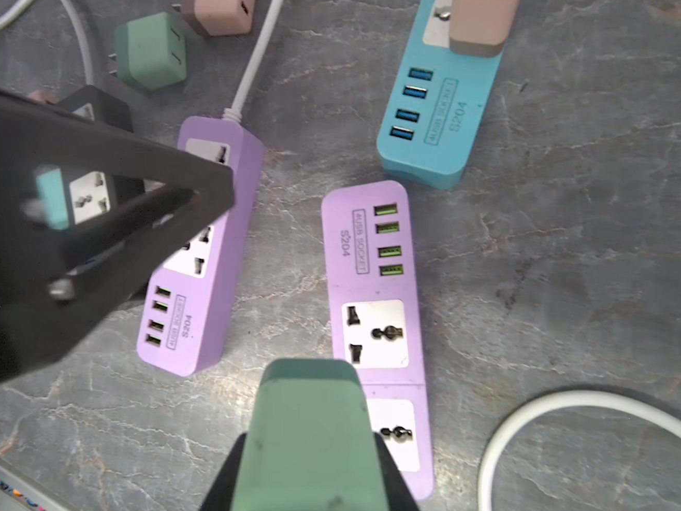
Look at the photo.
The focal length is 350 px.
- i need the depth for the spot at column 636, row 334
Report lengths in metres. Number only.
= 0.197
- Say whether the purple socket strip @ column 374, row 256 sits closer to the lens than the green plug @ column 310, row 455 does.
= no
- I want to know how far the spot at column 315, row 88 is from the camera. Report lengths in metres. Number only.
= 0.241
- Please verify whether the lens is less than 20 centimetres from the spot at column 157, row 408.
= no
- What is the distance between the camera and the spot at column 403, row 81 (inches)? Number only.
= 7.8
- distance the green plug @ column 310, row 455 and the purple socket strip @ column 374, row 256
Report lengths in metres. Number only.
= 0.139
